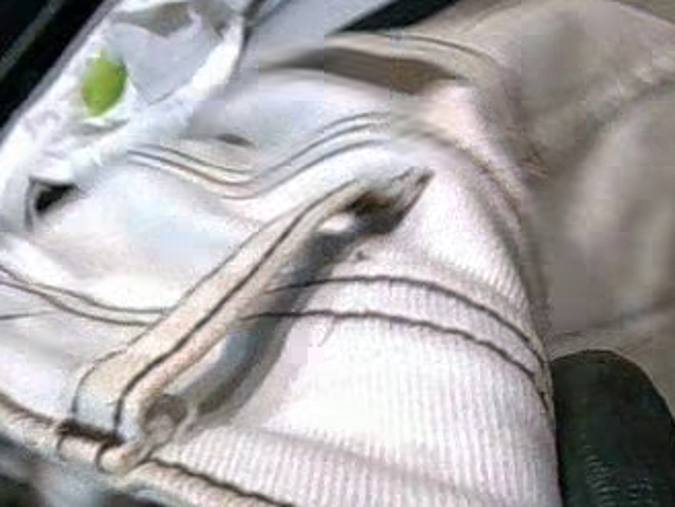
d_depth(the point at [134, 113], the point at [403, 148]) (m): 0.540
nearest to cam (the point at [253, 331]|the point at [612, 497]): point at [612, 497]
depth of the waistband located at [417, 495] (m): 0.058
